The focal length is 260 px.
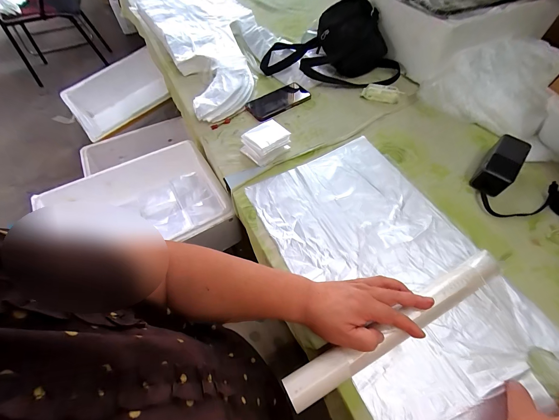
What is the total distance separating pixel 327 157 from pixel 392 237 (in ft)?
0.727

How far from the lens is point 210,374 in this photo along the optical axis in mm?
253

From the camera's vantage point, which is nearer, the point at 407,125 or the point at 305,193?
the point at 305,193

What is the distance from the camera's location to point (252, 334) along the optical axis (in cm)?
46.5

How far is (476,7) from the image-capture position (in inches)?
22.55

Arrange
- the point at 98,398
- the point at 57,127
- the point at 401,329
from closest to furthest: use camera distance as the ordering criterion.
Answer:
the point at 98,398, the point at 401,329, the point at 57,127

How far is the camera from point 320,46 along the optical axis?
2.438 ft

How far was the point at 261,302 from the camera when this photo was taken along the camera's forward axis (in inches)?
13.66

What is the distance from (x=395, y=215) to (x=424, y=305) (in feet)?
0.582

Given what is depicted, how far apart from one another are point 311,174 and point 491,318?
0.379 m

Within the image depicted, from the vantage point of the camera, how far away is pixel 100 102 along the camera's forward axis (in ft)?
4.994

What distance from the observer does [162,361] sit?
21.6 centimetres

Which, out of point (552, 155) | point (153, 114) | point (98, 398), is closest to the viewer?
point (98, 398)

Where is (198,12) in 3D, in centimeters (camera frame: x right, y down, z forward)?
(-28.9, -70.7, 92.4)

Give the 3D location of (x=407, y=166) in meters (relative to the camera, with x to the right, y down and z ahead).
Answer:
(0.273, -0.093, 0.553)

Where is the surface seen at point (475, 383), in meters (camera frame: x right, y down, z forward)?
(0.260, 0.229, 0.342)

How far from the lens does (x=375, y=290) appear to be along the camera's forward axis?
0.361m

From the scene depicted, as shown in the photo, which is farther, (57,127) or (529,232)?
(57,127)

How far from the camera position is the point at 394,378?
0.348 m

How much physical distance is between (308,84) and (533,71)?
0.536 metres

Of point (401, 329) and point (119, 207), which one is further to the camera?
point (119, 207)

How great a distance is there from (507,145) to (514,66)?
0.267 meters

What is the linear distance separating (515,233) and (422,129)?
0.923ft
